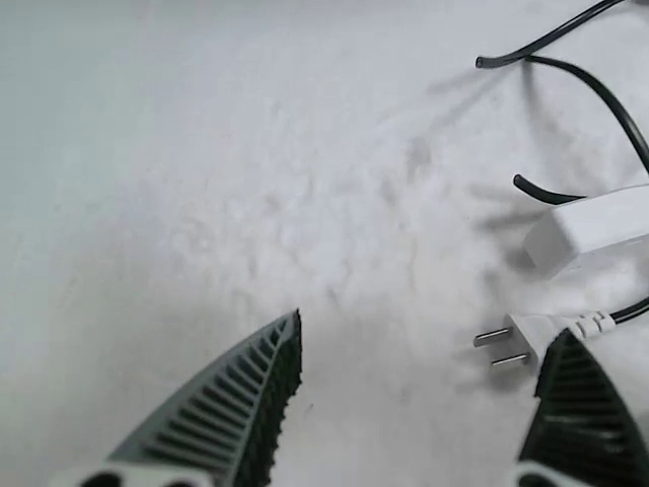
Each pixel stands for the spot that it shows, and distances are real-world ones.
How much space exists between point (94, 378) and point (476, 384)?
5.84 inches

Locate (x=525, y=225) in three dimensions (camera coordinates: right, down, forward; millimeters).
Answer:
(85, -5, 189)

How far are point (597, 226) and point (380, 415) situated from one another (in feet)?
0.327

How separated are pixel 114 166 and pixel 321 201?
0.103 metres

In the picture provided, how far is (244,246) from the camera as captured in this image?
199mm

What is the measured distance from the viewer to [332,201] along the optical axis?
0.661 feet

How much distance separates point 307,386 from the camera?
0.575 feet

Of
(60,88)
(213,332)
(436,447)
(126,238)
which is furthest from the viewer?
(60,88)

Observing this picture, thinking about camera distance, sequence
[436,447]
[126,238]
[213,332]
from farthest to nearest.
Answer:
[126,238], [213,332], [436,447]

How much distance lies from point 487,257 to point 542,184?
0.041 metres

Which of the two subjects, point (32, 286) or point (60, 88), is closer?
point (32, 286)

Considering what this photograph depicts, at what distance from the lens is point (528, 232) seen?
0.170 metres

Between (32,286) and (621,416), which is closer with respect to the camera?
(621,416)

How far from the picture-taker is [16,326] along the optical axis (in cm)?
19.8

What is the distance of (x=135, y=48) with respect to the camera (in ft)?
0.809

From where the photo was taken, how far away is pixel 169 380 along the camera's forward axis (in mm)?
181

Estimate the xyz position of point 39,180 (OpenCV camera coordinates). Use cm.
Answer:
(-13.4, -2.8, 22.4)

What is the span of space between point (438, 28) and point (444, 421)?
18.0 cm

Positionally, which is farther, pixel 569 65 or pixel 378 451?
pixel 569 65

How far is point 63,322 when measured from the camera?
196 mm

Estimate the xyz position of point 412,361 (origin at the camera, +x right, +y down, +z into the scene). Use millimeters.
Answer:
(36, 47, 175)

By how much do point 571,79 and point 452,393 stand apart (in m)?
0.150

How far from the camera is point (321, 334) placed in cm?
18.1
